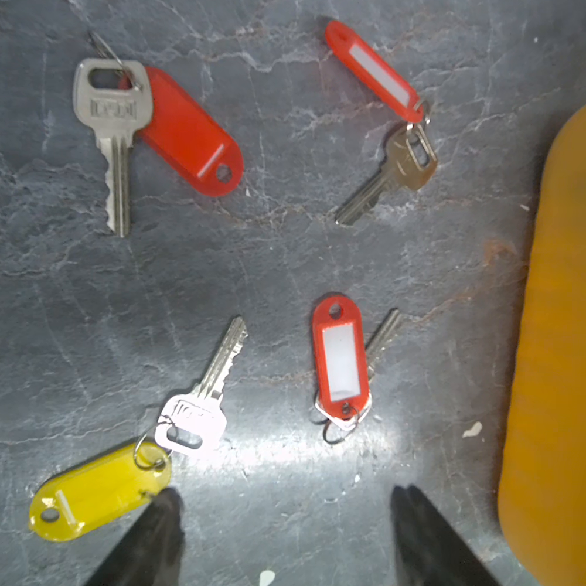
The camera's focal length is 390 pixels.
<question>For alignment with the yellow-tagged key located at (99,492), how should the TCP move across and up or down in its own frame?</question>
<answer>6.8 centimeters left, 4.0 centimeters down</answer>
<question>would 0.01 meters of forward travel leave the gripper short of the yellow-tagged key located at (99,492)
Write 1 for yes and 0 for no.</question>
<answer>1</answer>
